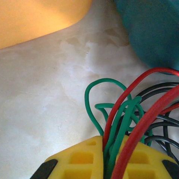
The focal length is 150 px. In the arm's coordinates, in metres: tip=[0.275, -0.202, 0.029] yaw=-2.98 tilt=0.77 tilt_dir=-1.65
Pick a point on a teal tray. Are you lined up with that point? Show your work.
Teal tray: pixel (177, 33)
Spot straight below the gripper: (103, 142)
Error right in the picture: about 0.024 m
Error up in the picture: about 0.056 m
Picture right, in the arm's axes = (cos(yaw), sin(yaw)) = (cos(-2.98), sin(-2.98)) = (-0.987, -0.161)
Picture up, in the arm's axes = (-sin(yaw), cos(yaw)) = (0.161, -0.987)
Move = error right * picture right + error up * picture up = 0.024 * (-0.987, -0.161) + 0.056 * (0.161, -0.987) = (-0.015, -0.059) m
Goal = tip + move = (0.275, -0.202) + (-0.015, -0.059) = (0.260, -0.261) m
Length of the move = sqrt((-0.015)^2 + (-0.059)^2) = 0.061 m
Lined up (within 0.02 m)? 0.061 >= 0.02, so no
